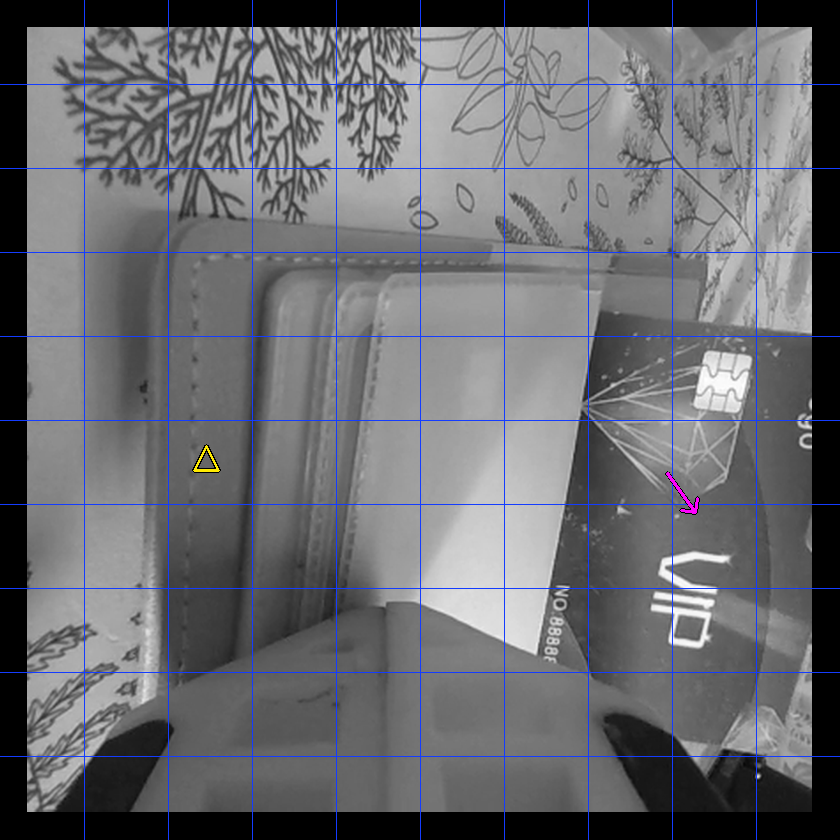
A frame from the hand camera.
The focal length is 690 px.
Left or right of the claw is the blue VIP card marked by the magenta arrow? Right.
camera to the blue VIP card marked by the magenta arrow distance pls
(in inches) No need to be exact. Approximately 5 in.
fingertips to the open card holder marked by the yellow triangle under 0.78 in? No.
